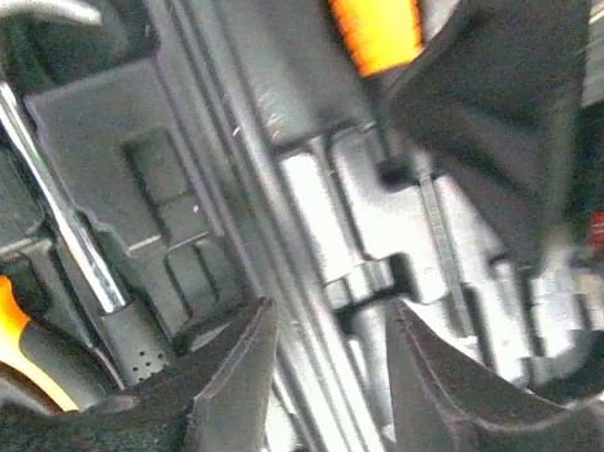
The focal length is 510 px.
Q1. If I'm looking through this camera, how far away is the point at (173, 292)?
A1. 179 mm.

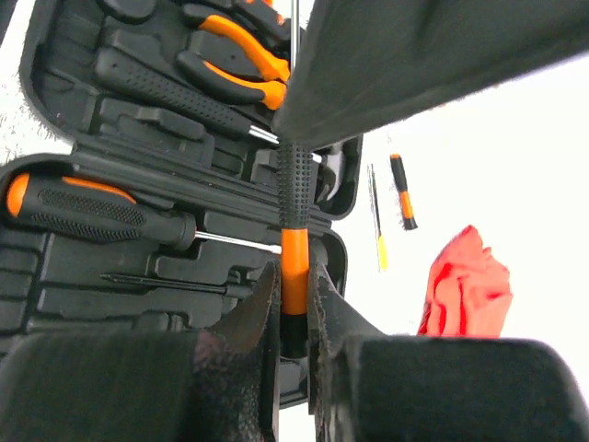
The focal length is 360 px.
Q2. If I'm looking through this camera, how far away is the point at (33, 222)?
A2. 180 mm.

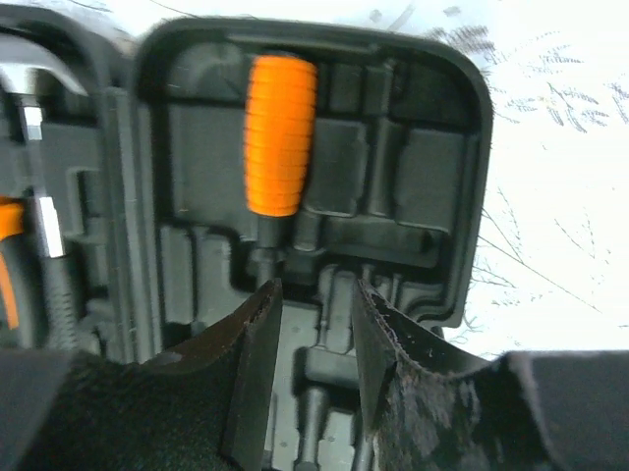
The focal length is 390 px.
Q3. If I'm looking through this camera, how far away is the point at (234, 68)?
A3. 167 mm.

